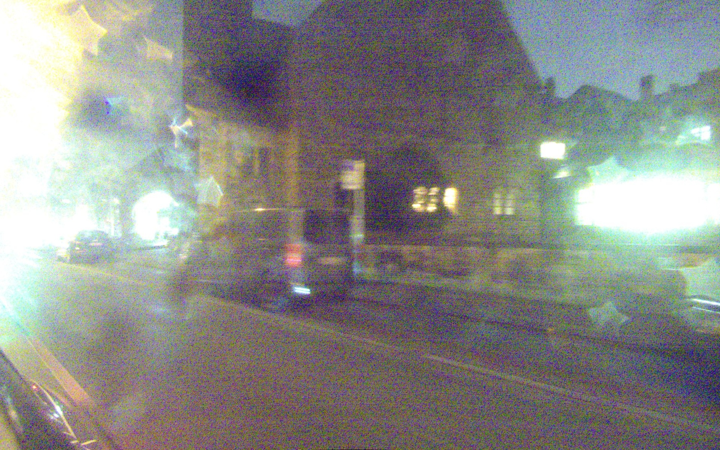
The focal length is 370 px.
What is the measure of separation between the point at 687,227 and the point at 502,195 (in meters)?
9.91

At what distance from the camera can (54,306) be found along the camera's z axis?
24.5 ft

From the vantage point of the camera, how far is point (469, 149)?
22.2 metres

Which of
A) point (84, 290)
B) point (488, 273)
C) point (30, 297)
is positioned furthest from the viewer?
point (84, 290)

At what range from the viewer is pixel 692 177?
68.8ft

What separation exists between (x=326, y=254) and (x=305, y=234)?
559mm

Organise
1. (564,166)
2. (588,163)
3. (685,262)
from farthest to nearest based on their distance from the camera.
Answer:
(564,166) > (588,163) > (685,262)

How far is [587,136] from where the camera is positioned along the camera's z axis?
29802 mm

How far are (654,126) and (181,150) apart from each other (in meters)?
47.0

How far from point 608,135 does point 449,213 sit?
2147 centimetres

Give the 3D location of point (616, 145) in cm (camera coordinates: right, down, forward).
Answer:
(1862, -538, 2658)

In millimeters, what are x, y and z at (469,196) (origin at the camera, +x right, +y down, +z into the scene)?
(6796, -1558, 22099)

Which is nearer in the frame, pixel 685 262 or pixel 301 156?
pixel 685 262

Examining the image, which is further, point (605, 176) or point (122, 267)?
point (605, 176)

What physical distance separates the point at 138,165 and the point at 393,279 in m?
37.4

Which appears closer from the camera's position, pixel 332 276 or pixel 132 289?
pixel 332 276

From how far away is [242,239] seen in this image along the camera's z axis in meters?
7.13

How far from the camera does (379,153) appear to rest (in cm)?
1977

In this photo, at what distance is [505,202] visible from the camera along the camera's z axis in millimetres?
23356

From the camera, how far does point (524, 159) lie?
23.9m

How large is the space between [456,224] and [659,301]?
622 inches

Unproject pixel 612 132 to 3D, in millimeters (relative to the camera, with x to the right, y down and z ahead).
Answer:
(21444, -7370, 31111)

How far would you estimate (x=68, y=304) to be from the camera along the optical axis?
25.1ft
